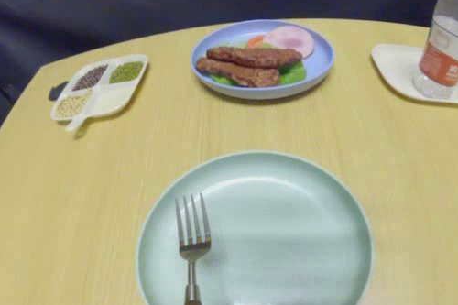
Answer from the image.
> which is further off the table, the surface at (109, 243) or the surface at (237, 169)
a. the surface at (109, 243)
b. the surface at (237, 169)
b
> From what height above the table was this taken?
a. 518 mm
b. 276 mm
b
